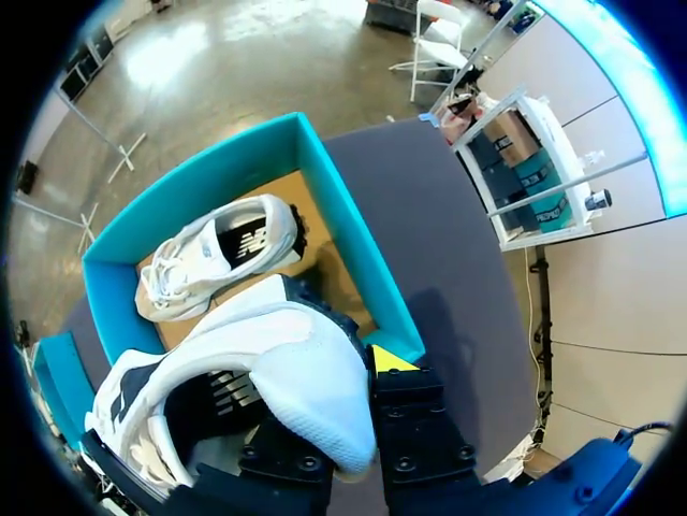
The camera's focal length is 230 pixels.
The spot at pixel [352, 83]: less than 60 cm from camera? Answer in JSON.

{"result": false}

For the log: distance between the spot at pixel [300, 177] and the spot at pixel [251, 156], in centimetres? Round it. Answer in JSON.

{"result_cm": 11}

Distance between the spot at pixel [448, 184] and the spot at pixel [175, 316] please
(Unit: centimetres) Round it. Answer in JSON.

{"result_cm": 53}

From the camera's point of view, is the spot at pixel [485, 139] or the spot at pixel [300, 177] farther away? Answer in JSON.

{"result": "spot at pixel [485, 139]"}

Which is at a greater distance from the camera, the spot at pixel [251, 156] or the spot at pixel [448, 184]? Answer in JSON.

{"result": "spot at pixel [448, 184]"}

